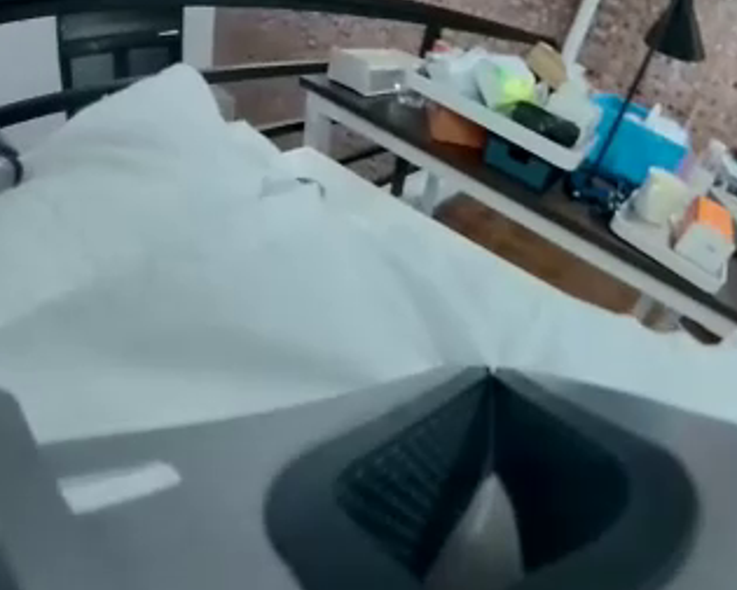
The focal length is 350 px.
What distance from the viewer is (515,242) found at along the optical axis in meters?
1.688

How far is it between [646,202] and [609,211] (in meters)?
0.080

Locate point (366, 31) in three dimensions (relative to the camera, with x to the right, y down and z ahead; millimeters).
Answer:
(-190, -2588, 2998)

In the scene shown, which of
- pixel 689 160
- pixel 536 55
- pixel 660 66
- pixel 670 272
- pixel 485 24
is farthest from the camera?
pixel 660 66

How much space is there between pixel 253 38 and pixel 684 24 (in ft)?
18.090

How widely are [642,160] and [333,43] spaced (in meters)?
3.833

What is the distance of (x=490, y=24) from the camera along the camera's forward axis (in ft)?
4.142

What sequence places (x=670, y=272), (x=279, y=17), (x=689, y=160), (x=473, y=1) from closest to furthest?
(x=670, y=272) → (x=689, y=160) → (x=473, y=1) → (x=279, y=17)

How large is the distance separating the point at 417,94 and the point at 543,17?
84.29 inches

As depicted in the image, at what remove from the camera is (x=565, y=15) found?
1.715 metres

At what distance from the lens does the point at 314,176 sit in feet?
1.600

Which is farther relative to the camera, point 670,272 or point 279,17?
point 279,17

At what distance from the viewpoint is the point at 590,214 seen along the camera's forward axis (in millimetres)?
529

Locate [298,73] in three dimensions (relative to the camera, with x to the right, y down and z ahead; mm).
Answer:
(-224, -575, 864)

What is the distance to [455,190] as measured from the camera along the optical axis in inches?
75.89

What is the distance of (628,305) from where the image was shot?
1.431 m

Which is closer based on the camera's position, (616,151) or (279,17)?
(616,151)

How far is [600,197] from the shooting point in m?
0.536

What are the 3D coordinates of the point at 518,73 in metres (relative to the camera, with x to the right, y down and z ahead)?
(0.261, -0.410, 0.527)

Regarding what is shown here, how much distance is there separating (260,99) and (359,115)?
4.952 metres

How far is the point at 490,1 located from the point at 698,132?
1.947 m

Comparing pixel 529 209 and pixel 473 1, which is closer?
pixel 529 209

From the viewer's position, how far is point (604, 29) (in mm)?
1574
